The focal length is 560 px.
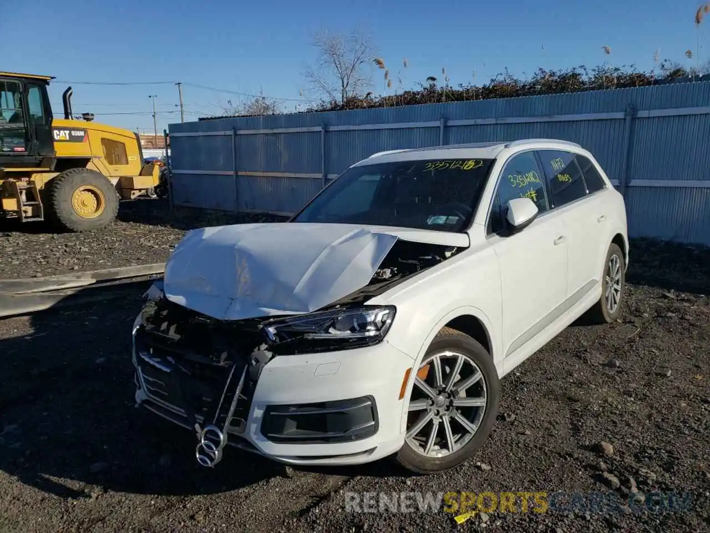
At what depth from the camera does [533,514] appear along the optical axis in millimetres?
2686

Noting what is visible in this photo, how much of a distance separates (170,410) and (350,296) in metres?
1.19

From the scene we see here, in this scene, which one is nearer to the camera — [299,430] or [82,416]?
[299,430]

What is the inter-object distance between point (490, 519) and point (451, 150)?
2.73m

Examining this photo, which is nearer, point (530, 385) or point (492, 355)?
point (492, 355)

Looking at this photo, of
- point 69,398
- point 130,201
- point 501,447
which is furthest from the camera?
point 130,201

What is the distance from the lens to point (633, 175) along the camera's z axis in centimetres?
947

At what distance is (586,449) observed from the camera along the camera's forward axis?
3.26m

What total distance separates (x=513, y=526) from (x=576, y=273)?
7.98 feet

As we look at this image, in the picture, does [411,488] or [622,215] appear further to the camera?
[622,215]

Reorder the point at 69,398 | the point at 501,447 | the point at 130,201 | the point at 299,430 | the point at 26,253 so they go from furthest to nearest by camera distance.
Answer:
the point at 130,201
the point at 26,253
the point at 69,398
the point at 501,447
the point at 299,430

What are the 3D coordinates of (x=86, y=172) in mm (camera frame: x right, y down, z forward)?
(-6146, -2137, 12781)

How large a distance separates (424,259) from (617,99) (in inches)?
308

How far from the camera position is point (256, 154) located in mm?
15227

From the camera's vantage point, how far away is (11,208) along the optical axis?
38.2ft

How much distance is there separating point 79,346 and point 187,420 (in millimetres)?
2712

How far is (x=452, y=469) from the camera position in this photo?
3.07 m

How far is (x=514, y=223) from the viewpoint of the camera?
3518 mm

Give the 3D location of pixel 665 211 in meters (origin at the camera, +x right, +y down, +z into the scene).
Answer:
(5.14, -0.91, 9.25)

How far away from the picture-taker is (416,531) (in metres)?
2.60

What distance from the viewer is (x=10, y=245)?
10.7m

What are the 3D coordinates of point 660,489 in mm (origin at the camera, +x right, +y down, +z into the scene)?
(1558, 1136, 2852)

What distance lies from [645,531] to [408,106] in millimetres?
10525
